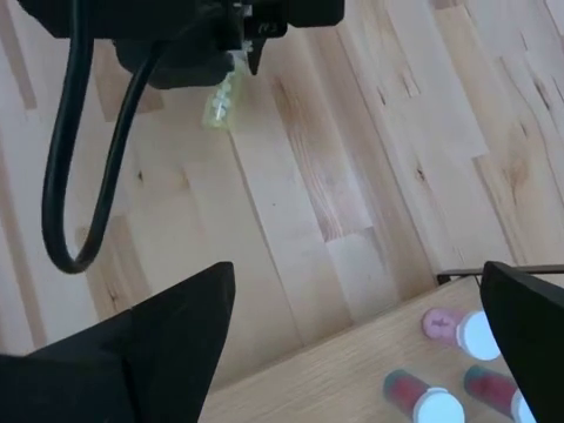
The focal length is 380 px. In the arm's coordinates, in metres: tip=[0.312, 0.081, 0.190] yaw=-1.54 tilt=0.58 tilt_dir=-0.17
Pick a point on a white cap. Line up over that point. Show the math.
White cap: at (477, 342)
Spot straight below the gripper: (307, 288)
Offset right in the image ≈ 0.087 m
Offset up in the image ≈ -0.032 m
Image right, in the arm's axes = (cos(yaw), sin(yaw)) = (cos(-1.54), sin(-1.54)) = (0.031, -1.000)
Image up, in the arm's axes = (-sin(yaw), cos(yaw)) = (1.000, 0.031)
Move = offset right × image right + offset up × image up = 0.087 × (0.031, -1.000) + (-0.032) × (1.000, 0.031) = (-0.029, -0.088) m
New position = tip + move = (0.312, 0.081) + (-0.029, -0.088) = (0.283, -0.007) m
Distance to move = √((-0.029)² + (-0.088)²) = 0.093 m
Lined up before the move (within 0.02 m)? 0.093 ≥ 0.02, so no
